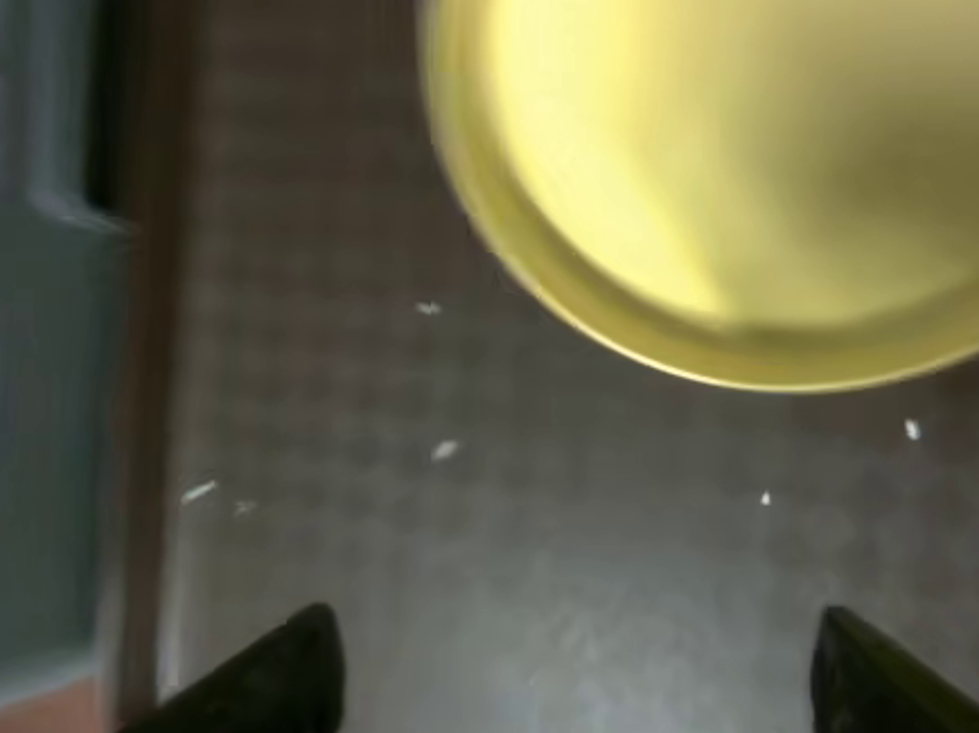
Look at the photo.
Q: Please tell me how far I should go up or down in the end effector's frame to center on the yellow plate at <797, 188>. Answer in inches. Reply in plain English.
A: You'd move 1.7 inches up.
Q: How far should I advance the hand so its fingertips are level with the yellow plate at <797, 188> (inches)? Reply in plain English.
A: The yellow plate at <797, 188>: 4.8 inches.
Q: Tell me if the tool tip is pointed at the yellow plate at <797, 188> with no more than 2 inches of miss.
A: nope
